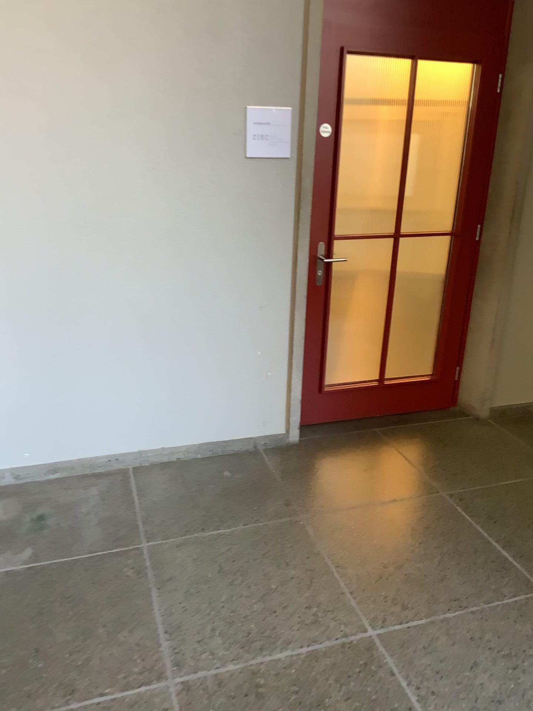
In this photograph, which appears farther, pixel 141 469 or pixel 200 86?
pixel 141 469

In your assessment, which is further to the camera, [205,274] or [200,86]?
[205,274]

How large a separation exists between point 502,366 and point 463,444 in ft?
1.82

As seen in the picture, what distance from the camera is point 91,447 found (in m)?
2.91

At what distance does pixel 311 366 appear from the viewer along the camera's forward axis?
333 centimetres

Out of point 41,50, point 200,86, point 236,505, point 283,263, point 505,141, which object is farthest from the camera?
point 505,141

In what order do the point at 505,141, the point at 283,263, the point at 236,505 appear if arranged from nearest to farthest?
1. the point at 236,505
2. the point at 283,263
3. the point at 505,141

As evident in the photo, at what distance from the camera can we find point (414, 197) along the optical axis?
3186 millimetres

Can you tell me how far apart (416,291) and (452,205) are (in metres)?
0.51

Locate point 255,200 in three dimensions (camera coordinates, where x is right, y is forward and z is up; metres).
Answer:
(-0.05, 2.77, 0.69)

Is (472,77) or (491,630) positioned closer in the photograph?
(491,630)

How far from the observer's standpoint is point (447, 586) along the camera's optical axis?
2.23 meters

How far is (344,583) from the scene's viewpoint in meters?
2.22

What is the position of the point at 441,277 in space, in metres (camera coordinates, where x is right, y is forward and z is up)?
(1.03, 3.45, 0.41)

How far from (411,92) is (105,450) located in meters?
2.35

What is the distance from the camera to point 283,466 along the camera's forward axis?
9.90 ft

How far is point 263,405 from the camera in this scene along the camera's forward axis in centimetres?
315

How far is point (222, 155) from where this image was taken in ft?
8.69

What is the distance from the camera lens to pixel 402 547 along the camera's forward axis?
2.44 meters

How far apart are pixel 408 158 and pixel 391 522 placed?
182cm

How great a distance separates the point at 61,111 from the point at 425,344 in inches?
91.4

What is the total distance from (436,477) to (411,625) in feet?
3.30

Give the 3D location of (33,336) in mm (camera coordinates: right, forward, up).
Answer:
(-1041, 2646, 52)
